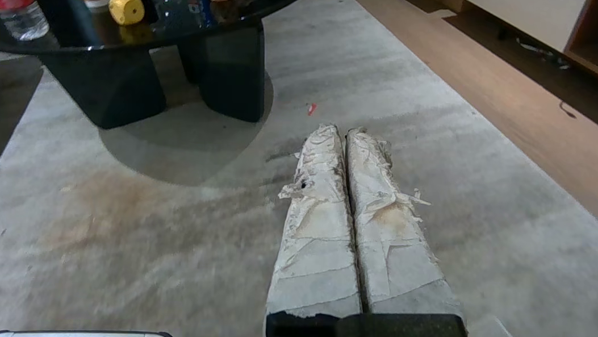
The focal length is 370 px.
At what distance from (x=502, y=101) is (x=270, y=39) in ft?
3.35

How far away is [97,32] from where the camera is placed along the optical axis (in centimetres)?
77.2

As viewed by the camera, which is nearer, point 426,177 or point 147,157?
point 426,177

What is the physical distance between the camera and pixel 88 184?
1064 millimetres

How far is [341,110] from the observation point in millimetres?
1252

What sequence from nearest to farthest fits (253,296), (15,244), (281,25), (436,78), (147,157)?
1. (253,296)
2. (15,244)
3. (147,157)
4. (436,78)
5. (281,25)

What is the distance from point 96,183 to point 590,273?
1.26 m

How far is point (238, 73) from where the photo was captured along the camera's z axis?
109.0 centimetres

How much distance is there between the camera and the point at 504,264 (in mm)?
797

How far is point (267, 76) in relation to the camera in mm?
1449

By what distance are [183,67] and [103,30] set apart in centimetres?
74.4

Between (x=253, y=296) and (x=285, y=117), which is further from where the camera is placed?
(x=285, y=117)

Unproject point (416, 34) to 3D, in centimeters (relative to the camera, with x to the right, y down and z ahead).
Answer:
(54.2, -61.9, 165.5)

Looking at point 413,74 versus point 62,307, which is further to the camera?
point 413,74

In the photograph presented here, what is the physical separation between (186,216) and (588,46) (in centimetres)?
141.3

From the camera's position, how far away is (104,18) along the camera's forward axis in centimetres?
83.0

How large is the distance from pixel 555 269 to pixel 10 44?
4.071ft

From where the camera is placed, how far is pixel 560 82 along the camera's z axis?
131.0 cm

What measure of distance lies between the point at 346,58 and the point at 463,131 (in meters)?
0.61

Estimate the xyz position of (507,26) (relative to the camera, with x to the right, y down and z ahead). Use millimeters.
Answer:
(936, -639, 1590)

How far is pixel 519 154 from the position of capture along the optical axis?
1.05 m

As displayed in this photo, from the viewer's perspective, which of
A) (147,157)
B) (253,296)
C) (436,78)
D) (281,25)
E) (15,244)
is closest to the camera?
(253,296)

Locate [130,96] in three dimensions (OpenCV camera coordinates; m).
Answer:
(-0.548, -0.235, 1.197)
